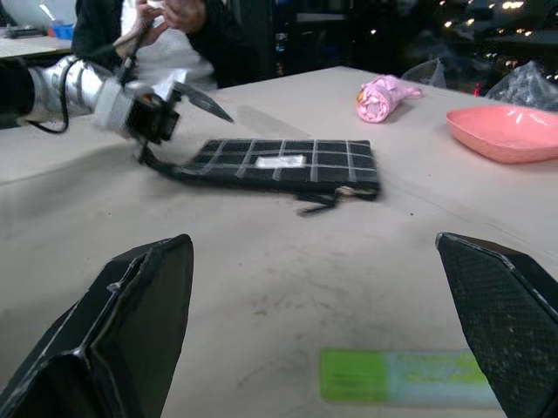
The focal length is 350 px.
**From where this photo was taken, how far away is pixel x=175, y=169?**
0.390 m

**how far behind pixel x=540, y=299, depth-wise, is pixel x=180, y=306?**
0.024 m

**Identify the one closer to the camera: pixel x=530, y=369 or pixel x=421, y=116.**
Pixel x=530, y=369

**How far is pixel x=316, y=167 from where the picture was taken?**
0.376 m

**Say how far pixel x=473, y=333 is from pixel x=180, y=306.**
0.073 m

